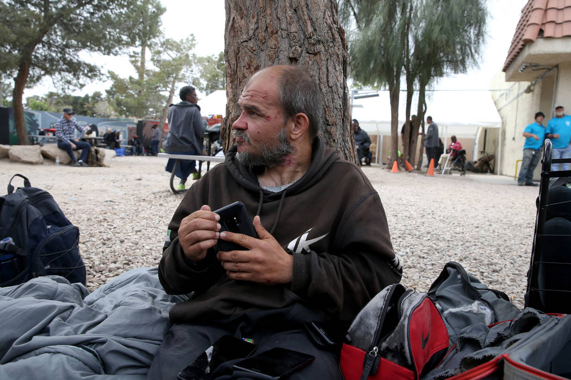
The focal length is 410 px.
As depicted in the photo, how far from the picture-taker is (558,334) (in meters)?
1.17

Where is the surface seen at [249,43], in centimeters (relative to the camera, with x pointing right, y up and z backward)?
(-24, 97, -268)

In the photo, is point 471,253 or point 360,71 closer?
point 471,253

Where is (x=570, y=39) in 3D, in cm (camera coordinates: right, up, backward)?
(697, 369, -991)

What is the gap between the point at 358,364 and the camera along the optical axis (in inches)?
50.6

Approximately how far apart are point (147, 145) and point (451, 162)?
1863 cm

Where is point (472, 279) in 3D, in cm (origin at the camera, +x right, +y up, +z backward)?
(107, -52, -233)

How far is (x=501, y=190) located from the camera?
393 inches

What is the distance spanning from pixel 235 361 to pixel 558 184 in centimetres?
155

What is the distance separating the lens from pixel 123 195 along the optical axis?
7125 mm

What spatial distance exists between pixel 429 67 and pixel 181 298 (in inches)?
573

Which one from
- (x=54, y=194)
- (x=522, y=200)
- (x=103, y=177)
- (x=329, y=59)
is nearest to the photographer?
(x=329, y=59)

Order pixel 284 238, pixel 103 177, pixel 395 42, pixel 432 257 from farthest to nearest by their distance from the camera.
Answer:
pixel 395 42, pixel 103 177, pixel 432 257, pixel 284 238

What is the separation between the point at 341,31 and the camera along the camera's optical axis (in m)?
2.77

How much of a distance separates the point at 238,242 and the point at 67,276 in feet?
5.82

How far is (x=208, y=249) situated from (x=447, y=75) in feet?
51.7

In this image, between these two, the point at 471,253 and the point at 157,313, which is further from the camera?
the point at 471,253

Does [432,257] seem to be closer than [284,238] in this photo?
No

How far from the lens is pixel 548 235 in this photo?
156cm

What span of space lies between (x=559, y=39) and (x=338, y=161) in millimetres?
11086

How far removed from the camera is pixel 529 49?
10398 mm

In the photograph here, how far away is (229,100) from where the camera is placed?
9.57ft

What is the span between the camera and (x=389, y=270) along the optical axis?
1.58m
